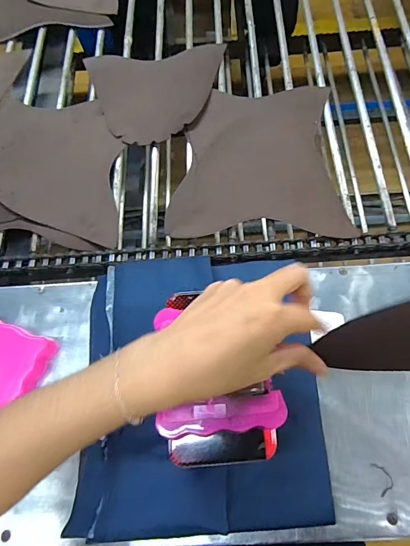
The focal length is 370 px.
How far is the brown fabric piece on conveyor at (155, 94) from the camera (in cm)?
64.7
